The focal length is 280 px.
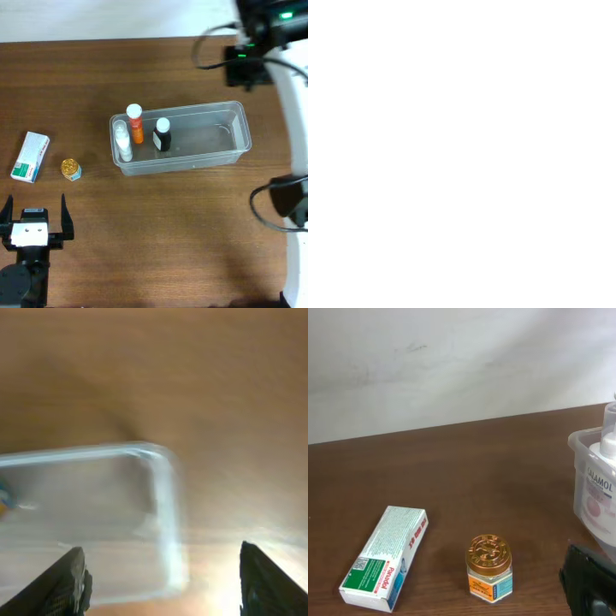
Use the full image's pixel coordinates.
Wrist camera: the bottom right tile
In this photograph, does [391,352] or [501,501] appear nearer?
[501,501]

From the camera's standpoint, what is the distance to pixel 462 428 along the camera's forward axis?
603 millimetres

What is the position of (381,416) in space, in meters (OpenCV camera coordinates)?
(-0.182, -0.103, 0.608)

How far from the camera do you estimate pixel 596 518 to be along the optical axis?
0.299 m

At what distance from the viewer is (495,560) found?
23.8 cm

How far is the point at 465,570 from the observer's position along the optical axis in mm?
291

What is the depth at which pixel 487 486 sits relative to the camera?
16.37 inches

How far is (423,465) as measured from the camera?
48.4cm

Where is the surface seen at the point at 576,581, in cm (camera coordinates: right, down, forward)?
(3.6, 3.8, 9.1)

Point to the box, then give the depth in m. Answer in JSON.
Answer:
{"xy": [385, 556], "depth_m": 0.277}

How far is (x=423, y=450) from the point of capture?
53.6cm

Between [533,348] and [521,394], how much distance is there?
9.3 cm

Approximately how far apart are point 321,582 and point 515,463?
32.3 cm

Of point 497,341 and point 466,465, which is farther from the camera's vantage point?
point 497,341

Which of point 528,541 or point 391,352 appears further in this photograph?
point 391,352

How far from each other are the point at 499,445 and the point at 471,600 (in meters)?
0.310

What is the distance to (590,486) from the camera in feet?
0.965

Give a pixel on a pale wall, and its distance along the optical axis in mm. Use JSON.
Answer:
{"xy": [412, 367], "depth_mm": 564}

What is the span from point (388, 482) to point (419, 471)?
0.054 m
